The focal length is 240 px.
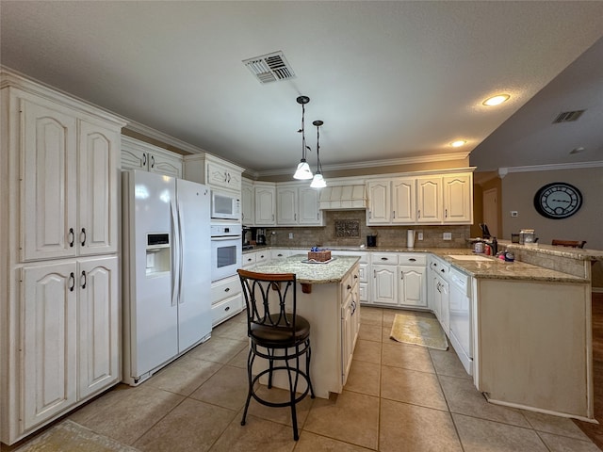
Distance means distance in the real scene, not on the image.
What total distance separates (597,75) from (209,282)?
14.2 ft

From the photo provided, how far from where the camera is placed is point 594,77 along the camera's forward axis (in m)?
2.21

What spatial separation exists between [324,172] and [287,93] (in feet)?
8.85

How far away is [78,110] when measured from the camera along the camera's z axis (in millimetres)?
1777

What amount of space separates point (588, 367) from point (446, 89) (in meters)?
2.30

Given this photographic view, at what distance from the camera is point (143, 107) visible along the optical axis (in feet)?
7.97

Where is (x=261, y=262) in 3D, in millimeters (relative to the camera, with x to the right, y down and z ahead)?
(-721, 653, 4367)

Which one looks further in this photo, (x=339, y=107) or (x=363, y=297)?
(x=363, y=297)

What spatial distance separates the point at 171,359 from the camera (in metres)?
2.39

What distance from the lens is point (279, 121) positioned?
2787 millimetres

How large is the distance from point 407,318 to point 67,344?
364 centimetres

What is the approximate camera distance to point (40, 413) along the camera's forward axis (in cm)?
156

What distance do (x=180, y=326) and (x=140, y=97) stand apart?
223cm

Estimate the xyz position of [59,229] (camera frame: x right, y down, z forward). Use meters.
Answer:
(-1.68, 0.02, 1.68)

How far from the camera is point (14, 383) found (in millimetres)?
1465

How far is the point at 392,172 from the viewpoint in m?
4.37

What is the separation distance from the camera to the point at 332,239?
482 centimetres

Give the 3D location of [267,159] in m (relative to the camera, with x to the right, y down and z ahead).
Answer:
(-0.62, -1.20, 4.38)

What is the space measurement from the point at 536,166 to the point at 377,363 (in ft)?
18.7

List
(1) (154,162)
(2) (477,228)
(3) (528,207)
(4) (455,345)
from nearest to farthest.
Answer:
1. (4) (455,345)
2. (1) (154,162)
3. (3) (528,207)
4. (2) (477,228)

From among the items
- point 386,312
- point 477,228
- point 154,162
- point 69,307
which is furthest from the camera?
point 477,228

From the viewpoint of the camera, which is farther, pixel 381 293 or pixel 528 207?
pixel 528 207

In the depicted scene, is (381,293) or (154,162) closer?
(154,162)
